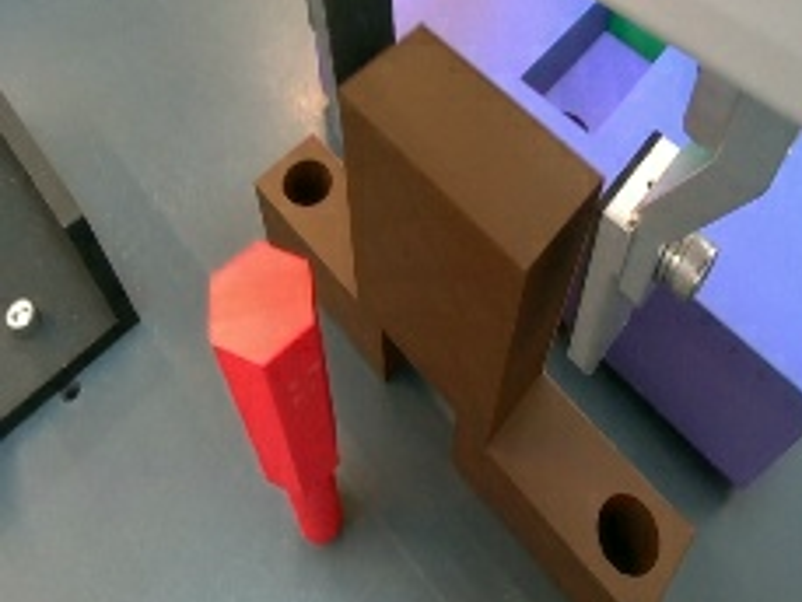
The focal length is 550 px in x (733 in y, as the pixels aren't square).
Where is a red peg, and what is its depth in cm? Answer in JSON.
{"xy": [267, 341], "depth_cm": 10.4}
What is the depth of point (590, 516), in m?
0.166
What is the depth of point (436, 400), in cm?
21.3
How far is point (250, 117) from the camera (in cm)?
27.0
